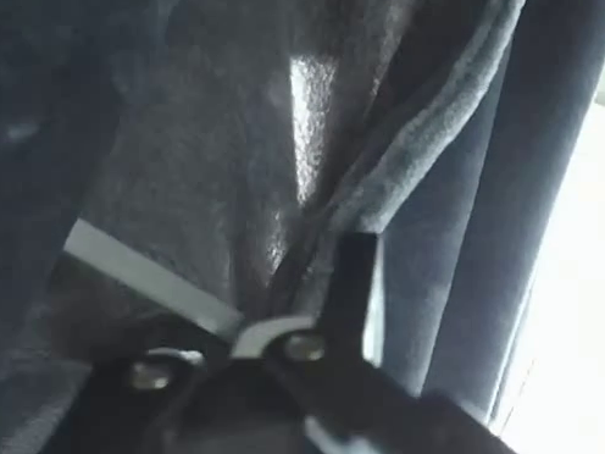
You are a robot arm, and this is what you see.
I want to know how far the spot at pixel (82, 99) is from the camera.
A. 26.8cm
B. 45.9cm
A
camera to the spot at pixel (177, 150) distance pls
A. 36.8cm
B. 63.1cm
C. 108.3cm
A
So which is further, the spot at pixel (355, 7) or the spot at pixel (603, 148)?
A. the spot at pixel (355, 7)
B. the spot at pixel (603, 148)
B
Along the viewing direction, how far away is the spot at pixel (309, 411)?
A. 15.3cm
B. 10.6cm
B
How far are the spot at pixel (176, 404) and the spot at pixel (355, 7) from each other?
A. 58.4cm
B. 33.7cm
B
Is the spot at pixel (226, 269) less than 20cm out from the lens?
A. Yes
B. No
B
Could you tell me how far apart the spot at pixel (309, 411) and the spot at pixel (603, 148) really are?
A. 204.6cm
B. 135.9cm
B
Guess how far the spot at pixel (176, 404) is from the lens.
A. 23.7cm
B. 10.9cm
B
